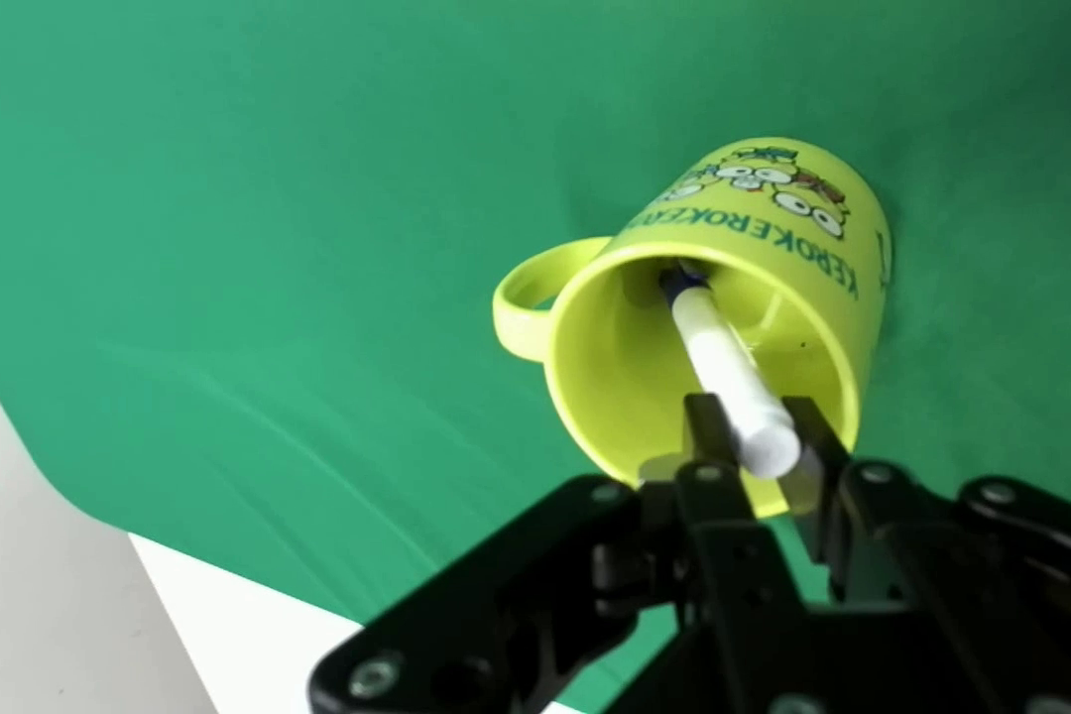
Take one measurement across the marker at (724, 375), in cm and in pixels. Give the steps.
Physical span ≈ 1.4 cm
Edge pixels: (703, 387), (752, 361)
Span in the image = √((752 − 703)² + (387 − 361)²) = 55 px
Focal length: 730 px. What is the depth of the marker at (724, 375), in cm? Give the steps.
Depth = focal length × physical span / span in the image = 730 × 1.4 / 55 = 18.6 cm
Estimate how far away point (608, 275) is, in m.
0.210
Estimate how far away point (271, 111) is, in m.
0.323
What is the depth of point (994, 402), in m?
0.261
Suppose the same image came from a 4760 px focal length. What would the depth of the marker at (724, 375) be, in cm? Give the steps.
Depth = focal length × physical span / span in the image = 4760 × 1.4 / 55 = 121.2 cm
